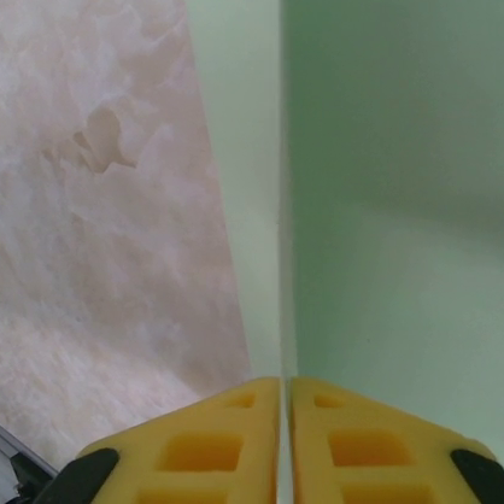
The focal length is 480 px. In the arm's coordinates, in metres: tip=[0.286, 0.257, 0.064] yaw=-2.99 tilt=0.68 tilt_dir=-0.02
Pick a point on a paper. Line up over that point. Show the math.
Paper: pixel (404, 166)
Going straight down, the gripper lands at: (403, 295)
Gap right in the picture: about -0.002 m
Gap up in the picture: about 0.037 m
Picture right, in the arm's axes = (cos(yaw), sin(yaw)) = (cos(-2.99), sin(-2.99)) = (-0.989, -0.151)
Picture up, in the arm's axes = (-sin(yaw), cos(yaw)) = (0.151, -0.989)
Move = gap right * picture right + gap up * picture up = -0.002 * (-0.989, -0.151) + 0.037 * (0.151, -0.989) = (0.008, -0.036) m
Goal = tip + move = (0.286, 0.257) + (0.008, -0.036) = (0.294, 0.221) m
Distance to move = sqrt(0.008^2 + (-0.036)^2) = 0.037 m
Lined up before the move (within 0.02 m)? 0.037 >= 0.02, so no
